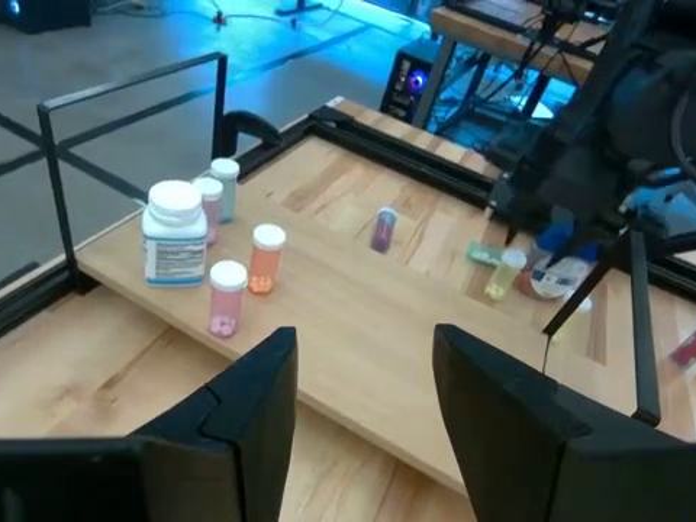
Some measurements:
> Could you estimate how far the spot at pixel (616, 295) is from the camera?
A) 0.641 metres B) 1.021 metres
A
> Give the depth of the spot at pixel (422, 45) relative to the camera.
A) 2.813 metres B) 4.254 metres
A
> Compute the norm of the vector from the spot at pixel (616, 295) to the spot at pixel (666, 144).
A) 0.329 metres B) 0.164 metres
A
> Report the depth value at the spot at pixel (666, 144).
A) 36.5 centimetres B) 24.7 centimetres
A
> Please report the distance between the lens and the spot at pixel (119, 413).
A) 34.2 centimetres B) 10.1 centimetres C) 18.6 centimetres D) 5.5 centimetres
A
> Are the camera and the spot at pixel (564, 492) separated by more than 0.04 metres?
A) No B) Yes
B
